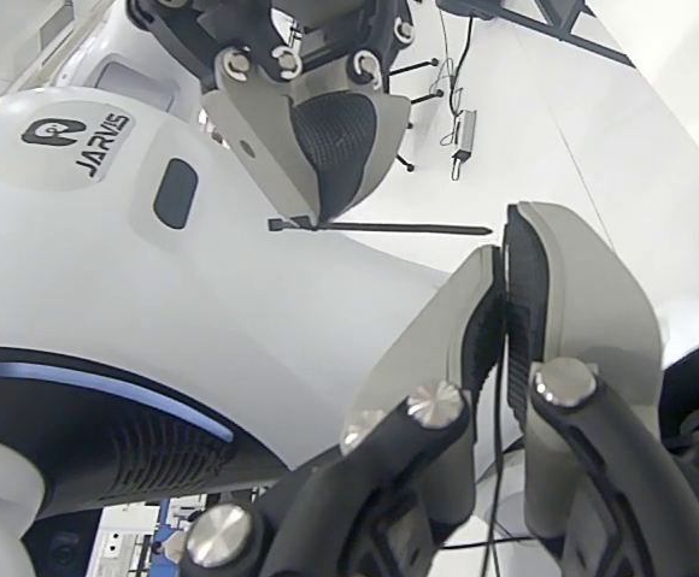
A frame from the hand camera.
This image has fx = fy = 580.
**Question:** What's the distance to the point at x=595, y=70 from the camera position? A rough figure will do.
**Answer:** Its depth is about 1.8 metres.

**Question:** How much larger is the depth of the point at x=575, y=106 than that of the point at x=218, y=210? A rough figure will do.
**Answer:** It's 1.4 metres deeper.

**Question:** Pick the farther one: the point at x=92, y=439 or the point at x=333, y=570.
**Answer:** the point at x=92, y=439

**Question:** Checking: how far is the point at x=521, y=177 from my camera right now? A rough figure will do.
**Answer:** The camera is 2.2 metres from the point at x=521, y=177.

**Question:** Range to the point at x=515, y=148? A rough figure will do.
**Answer:** Depth: 2.3 metres.

**Question:** What is the Euclidean distance between the point at x=521, y=177 and the point at x=333, y=570? A rough figure will do.
**Answer:** 2.2 metres

